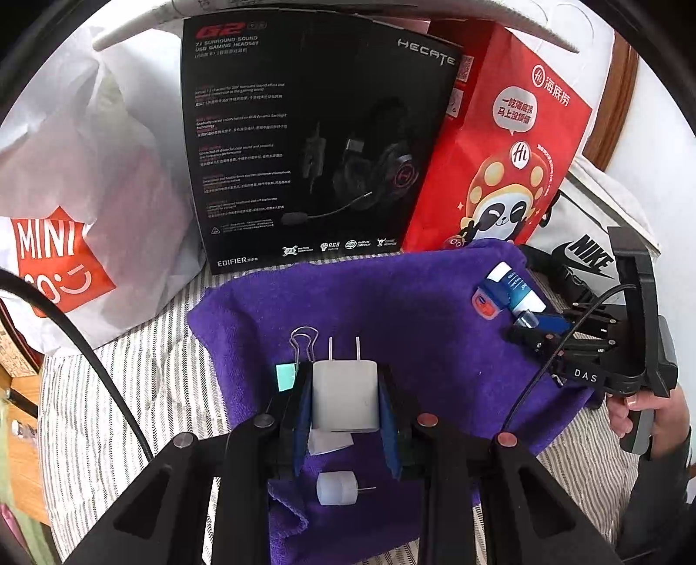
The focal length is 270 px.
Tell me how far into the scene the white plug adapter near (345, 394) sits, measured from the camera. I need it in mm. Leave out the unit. 101
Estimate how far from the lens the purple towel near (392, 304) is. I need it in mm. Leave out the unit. 244
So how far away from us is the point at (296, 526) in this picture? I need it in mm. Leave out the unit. 104
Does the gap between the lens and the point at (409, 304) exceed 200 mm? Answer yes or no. yes
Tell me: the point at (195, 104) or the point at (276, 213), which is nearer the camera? point at (195, 104)
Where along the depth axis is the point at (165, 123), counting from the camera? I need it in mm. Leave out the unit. 122
